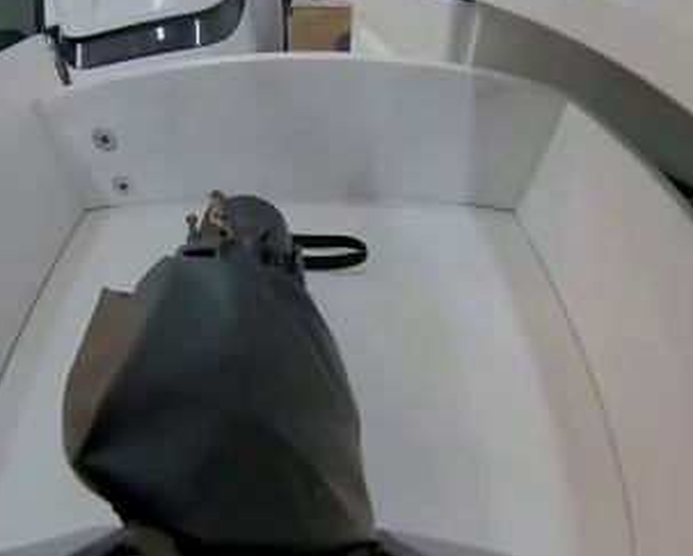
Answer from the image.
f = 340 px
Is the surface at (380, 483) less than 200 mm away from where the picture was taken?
Yes.
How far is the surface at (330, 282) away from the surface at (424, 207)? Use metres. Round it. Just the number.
0.09
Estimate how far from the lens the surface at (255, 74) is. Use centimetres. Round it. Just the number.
16
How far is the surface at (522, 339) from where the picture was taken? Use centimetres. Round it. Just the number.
16
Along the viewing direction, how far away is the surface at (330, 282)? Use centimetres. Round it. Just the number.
17
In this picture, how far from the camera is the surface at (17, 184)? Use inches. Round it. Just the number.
5
